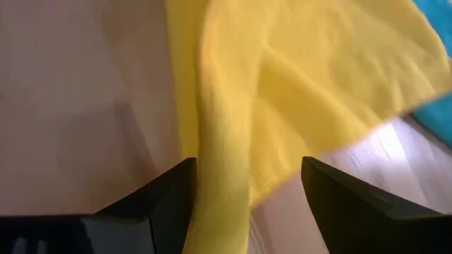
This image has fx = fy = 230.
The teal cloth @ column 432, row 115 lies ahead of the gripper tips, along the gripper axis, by 12.9cm.
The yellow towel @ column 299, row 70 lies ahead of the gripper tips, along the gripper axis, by 9.3cm.
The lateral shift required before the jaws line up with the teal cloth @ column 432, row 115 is 20.0cm right.
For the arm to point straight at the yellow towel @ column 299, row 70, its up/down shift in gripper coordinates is 3.4cm up.
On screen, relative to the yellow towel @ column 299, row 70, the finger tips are lower.
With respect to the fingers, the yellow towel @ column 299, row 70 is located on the right.
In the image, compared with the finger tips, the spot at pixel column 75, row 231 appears lower.
